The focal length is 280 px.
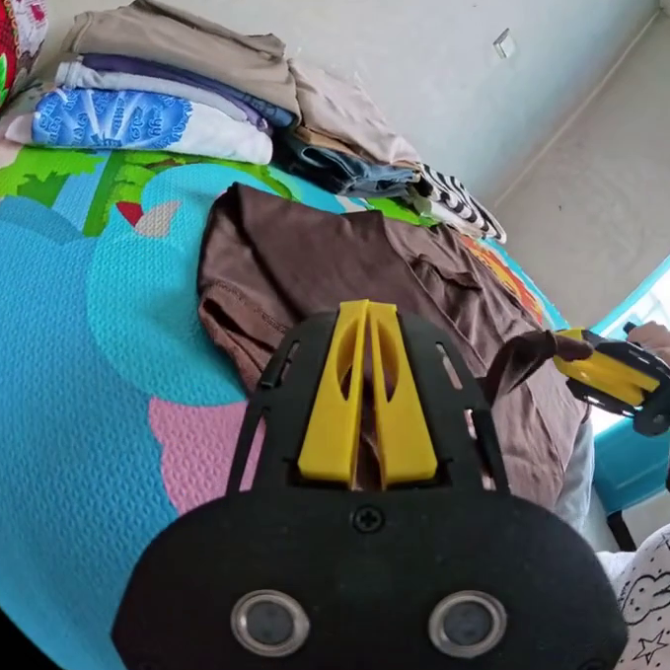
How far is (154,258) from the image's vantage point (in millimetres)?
271

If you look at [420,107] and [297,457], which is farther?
[420,107]

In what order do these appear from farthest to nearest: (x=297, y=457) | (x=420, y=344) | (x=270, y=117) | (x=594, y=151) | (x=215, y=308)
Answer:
(x=594, y=151)
(x=270, y=117)
(x=215, y=308)
(x=420, y=344)
(x=297, y=457)

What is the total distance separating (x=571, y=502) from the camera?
19.73 inches

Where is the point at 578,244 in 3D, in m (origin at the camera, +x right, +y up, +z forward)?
(1.916, 0.671, 1.567)

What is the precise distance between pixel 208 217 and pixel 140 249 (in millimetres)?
113

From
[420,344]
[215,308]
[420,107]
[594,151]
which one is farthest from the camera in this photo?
[594,151]

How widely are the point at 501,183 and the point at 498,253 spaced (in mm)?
1292

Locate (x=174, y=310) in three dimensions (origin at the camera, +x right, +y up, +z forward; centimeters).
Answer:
(-15.9, 2.0, 25.2)

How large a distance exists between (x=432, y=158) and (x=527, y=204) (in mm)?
1242

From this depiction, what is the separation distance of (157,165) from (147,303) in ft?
0.961

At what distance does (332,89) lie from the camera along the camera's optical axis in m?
0.585

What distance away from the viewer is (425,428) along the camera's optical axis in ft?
0.233

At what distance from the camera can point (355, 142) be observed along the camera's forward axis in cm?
52.7

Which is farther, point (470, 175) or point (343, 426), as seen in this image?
point (470, 175)

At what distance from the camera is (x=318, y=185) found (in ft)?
1.929

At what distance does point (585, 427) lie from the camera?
0.574m

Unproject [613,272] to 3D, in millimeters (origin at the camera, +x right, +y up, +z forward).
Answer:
(2128, 411, 1404)

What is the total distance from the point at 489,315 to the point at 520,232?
2014 mm

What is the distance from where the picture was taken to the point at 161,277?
26.3cm

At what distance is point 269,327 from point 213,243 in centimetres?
13.2

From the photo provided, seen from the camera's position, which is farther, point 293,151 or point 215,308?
point 293,151

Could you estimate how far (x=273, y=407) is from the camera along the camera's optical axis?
0.265 feet
